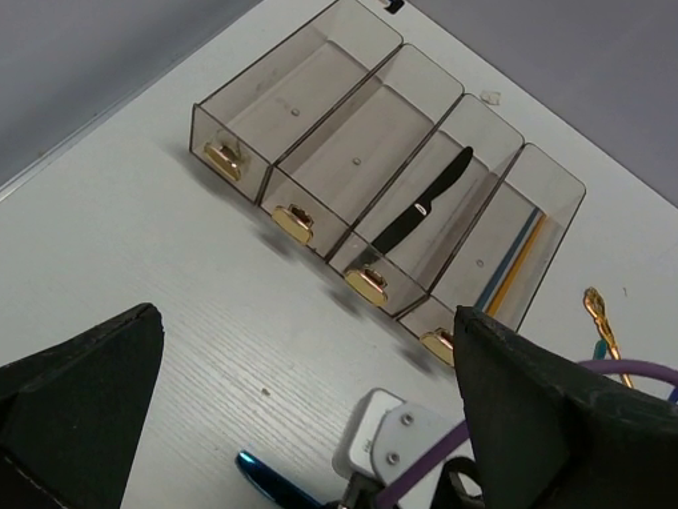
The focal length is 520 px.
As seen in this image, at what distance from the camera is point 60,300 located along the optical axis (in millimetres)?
379

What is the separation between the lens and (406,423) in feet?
0.81

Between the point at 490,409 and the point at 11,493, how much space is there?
91mm

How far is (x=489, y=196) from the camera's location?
22.02 inches

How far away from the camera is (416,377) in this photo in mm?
448

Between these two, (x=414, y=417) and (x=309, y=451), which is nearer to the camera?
(x=414, y=417)

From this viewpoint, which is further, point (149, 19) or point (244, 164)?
point (149, 19)

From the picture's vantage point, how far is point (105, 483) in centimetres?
11.1

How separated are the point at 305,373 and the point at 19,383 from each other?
0.34m

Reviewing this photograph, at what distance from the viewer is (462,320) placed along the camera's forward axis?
0.14m

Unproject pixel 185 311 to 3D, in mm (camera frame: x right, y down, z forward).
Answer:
(-120, 44, 406)

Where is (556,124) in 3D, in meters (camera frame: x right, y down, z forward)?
(0.267, -0.160, 0.649)

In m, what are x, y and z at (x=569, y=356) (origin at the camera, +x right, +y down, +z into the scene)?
(0.224, 0.099, 0.511)

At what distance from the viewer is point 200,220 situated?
0.44 m

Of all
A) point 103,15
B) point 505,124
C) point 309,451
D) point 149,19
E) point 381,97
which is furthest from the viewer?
point 381,97

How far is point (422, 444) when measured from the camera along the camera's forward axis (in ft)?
0.80

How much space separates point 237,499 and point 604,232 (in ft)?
1.58

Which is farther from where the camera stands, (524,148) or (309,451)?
(524,148)

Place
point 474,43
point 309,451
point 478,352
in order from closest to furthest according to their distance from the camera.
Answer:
point 478,352 → point 309,451 → point 474,43

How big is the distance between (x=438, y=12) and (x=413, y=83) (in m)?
0.15

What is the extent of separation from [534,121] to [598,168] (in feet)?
0.32

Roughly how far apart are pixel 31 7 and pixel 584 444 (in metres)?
0.42

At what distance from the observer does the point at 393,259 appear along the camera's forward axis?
490mm
